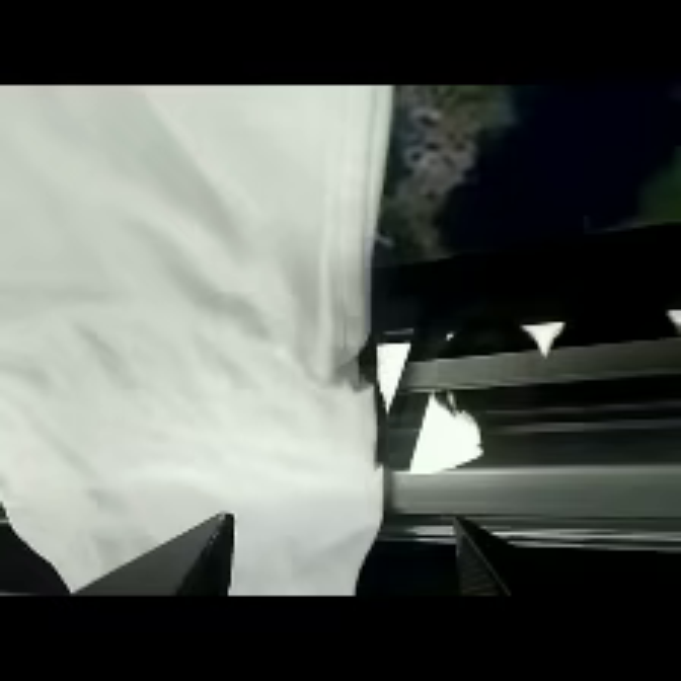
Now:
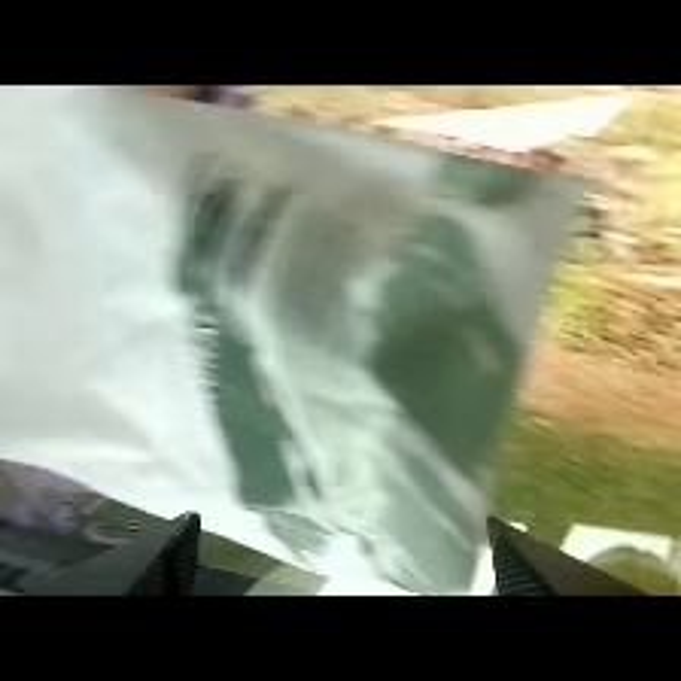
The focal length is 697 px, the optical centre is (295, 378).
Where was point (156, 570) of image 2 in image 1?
on the gripper
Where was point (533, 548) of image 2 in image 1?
on the gripper
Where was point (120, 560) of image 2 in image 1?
on the gripper
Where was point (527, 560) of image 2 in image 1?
on the gripper
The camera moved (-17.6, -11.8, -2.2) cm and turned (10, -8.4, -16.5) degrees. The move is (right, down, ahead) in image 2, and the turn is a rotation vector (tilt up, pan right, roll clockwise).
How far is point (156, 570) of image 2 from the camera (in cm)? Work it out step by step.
In image 1: it moves with the camera, so can't triangulate
Depth by eye ≈ 13.6 cm
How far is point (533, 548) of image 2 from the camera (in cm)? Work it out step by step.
In image 1: it moves with the camera, so can't triangulate
Depth by eye ≈ 13.6 cm
